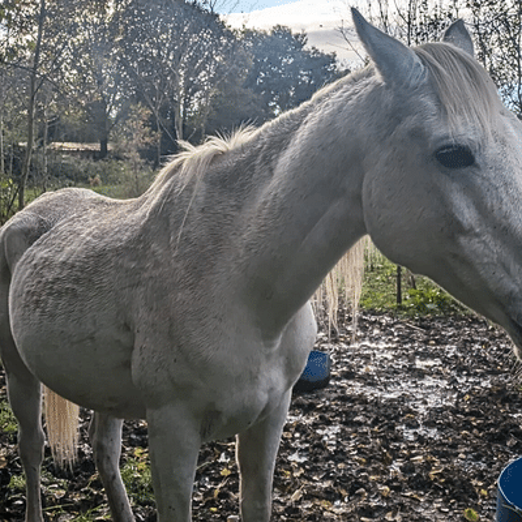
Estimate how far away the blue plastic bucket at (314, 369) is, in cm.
466.4
